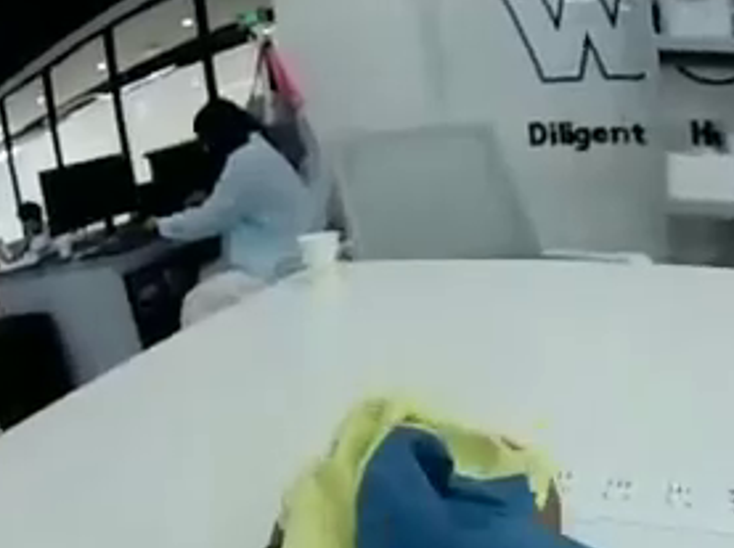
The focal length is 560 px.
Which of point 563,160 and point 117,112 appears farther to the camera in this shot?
point 117,112

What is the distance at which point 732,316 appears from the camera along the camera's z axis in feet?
1.876

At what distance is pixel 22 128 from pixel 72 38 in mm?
1318

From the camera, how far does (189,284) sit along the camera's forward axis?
7.454ft

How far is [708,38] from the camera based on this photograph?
57.45 inches

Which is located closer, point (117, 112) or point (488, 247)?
point (488, 247)

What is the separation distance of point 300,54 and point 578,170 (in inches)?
54.56

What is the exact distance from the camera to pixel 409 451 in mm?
220

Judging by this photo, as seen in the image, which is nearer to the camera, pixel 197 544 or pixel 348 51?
pixel 197 544

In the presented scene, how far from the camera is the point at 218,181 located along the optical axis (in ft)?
6.623

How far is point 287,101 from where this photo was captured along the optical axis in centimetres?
253.0

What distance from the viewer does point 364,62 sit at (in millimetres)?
2438

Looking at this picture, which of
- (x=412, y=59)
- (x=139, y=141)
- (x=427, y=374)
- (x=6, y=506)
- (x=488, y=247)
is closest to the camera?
(x=6, y=506)

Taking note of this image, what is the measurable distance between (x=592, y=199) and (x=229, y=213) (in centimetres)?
154.4

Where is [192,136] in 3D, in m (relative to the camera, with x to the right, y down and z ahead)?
(-1.249, -1.037, 3.876)

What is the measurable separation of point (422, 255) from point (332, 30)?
1.706m

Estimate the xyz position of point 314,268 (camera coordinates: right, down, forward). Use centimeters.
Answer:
(-8.6, -0.9, 91.6)

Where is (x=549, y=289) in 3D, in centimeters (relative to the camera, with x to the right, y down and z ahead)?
(25.1, 1.7, 74.5)

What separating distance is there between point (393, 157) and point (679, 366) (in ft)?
2.788

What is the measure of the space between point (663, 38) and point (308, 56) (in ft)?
5.231

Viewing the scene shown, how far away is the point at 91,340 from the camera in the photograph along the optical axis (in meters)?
2.169

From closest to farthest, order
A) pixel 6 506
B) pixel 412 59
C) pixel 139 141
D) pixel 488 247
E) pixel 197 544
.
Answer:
1. pixel 197 544
2. pixel 6 506
3. pixel 488 247
4. pixel 412 59
5. pixel 139 141

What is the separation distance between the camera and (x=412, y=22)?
230.4 centimetres
